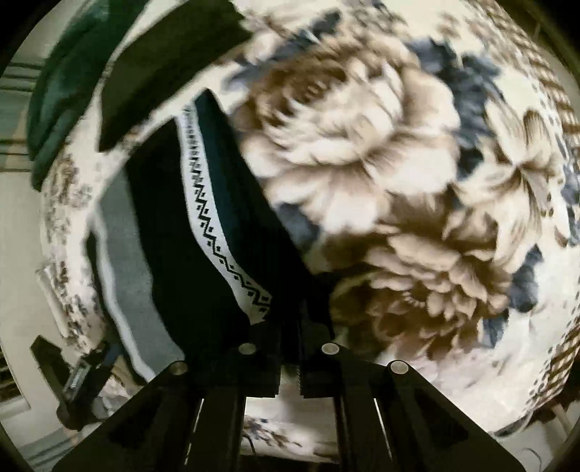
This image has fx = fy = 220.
The estimated depth of the spot at pixel <117, 368> from the camera is 25.9 cm.
The distance between the lens and the spot at pixel <121, 378> is 26.2 cm.
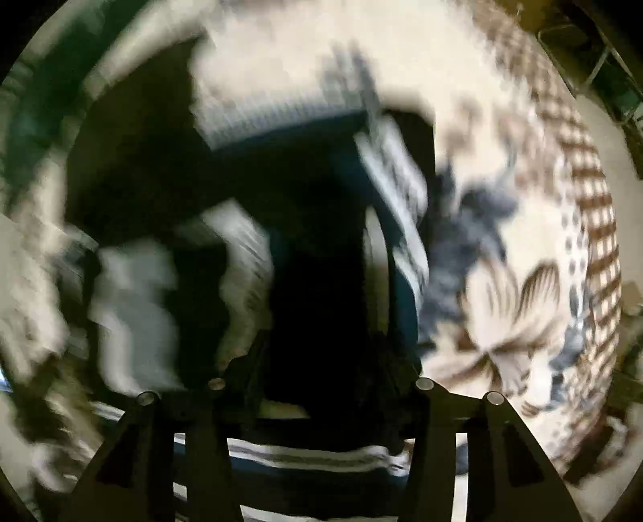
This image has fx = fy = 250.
The estimated depth of the spot at pixel <216, 384> from the camera is 7.3 cm.
The distance between the lens and the spot at pixel <385, 251> is 11.8 cm.
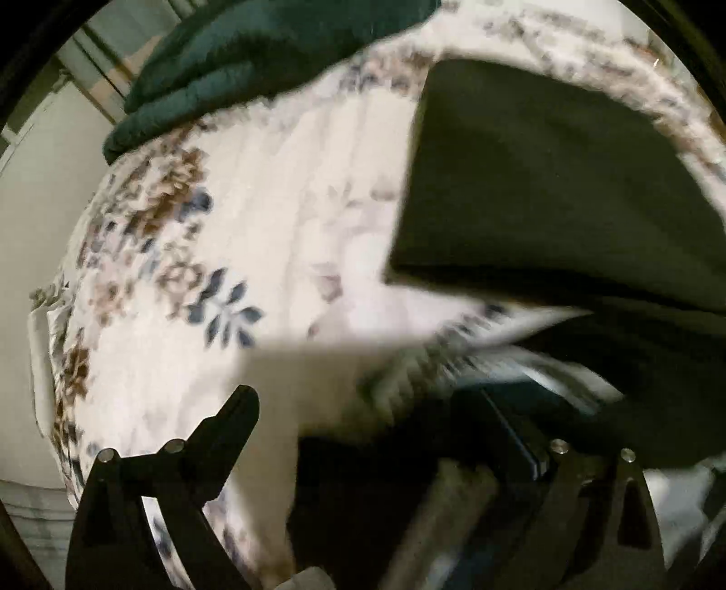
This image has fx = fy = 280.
The estimated depth of the spot at pixel <252, 332> from the camera is 17.2 cm.
The distance between the lens and the spot at pixel <260, 230> is 20.0 cm.
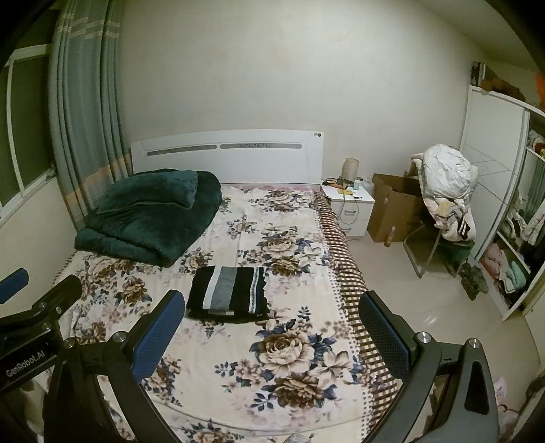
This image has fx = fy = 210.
The estimated depth of the spot at pixel <309, 101> from the camera is 149.1 cm.
The distance between the lens and the spot at pixel <283, 282> is 91.1 cm.
